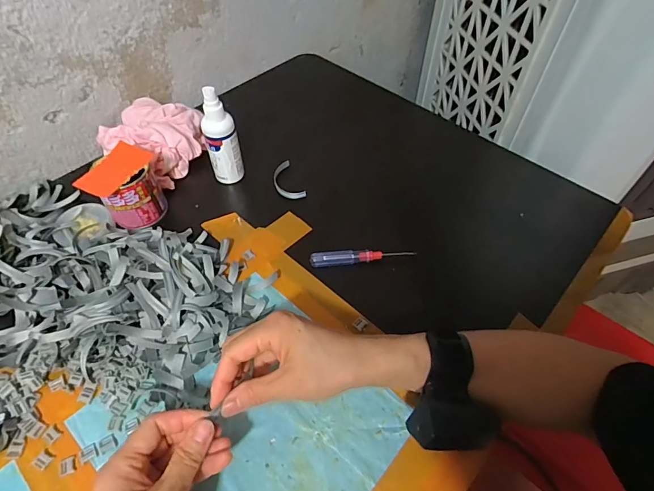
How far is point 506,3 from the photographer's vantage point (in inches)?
25.90

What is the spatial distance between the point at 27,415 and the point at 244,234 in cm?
26.8

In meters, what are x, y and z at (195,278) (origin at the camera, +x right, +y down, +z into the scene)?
(-0.138, 0.034, 0.420)

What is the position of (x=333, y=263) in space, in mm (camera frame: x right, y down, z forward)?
(8, 21, 460)

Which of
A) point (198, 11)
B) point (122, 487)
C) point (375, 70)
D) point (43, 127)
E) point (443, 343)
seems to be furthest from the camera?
point (375, 70)

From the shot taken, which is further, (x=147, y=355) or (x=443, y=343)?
(x=147, y=355)

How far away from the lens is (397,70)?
1047 millimetres

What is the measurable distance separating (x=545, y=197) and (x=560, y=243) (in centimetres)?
8.0

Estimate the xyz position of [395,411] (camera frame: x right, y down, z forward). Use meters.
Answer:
(0.062, 0.152, 0.365)

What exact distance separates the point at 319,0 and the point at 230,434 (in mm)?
717

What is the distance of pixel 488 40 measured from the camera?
0.72 m

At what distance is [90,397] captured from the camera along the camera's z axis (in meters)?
0.37

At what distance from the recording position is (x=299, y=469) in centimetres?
33.6

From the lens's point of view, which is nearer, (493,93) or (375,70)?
(493,93)

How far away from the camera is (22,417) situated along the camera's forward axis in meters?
0.35

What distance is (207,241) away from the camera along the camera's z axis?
0.48 metres

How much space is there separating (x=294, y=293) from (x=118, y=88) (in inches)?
14.99

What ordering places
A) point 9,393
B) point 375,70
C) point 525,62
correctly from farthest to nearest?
point 375,70 > point 525,62 > point 9,393

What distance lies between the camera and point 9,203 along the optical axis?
51.1 centimetres

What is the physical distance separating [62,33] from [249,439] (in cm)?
49.4

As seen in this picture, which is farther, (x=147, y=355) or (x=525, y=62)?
(x=525, y=62)

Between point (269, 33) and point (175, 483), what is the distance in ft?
2.19

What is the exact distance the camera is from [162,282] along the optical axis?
418 millimetres
